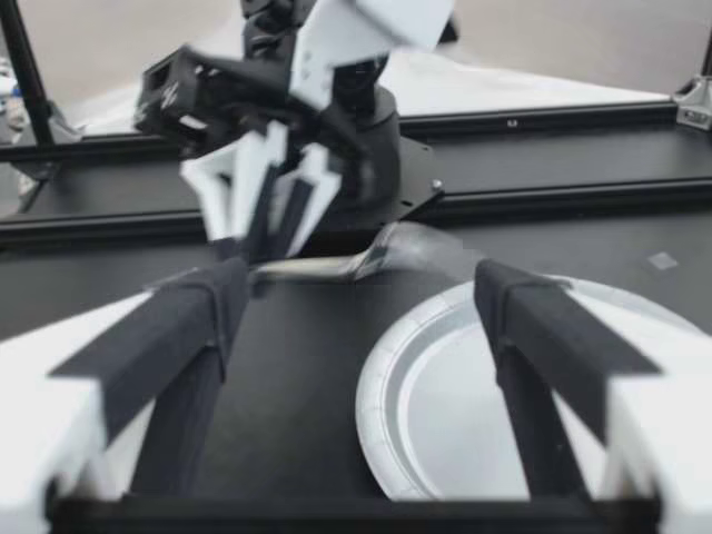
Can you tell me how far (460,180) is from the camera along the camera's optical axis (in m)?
0.71

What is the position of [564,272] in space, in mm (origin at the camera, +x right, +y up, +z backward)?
(174, 4, -582)

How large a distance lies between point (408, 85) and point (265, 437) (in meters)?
0.59

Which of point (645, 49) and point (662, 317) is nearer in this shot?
point (662, 317)

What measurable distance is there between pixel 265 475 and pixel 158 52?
594 mm

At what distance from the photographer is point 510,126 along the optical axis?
795mm

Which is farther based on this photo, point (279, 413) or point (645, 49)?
point (645, 49)

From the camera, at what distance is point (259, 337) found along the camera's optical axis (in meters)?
0.53

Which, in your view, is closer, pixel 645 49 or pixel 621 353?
pixel 621 353

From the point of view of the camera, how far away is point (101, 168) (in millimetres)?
761

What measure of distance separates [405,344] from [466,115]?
38.2 centimetres

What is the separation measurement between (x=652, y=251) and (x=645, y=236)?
0.078 ft

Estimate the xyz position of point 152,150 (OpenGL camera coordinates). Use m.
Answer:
(-0.221, 0.141, -0.787)

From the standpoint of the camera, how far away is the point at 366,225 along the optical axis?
0.61 metres

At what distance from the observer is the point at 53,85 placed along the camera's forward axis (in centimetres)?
78.2

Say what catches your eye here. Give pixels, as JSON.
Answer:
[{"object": "fork", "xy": [323, 267]}]

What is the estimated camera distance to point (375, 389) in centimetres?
46.9

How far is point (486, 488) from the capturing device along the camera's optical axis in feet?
1.35
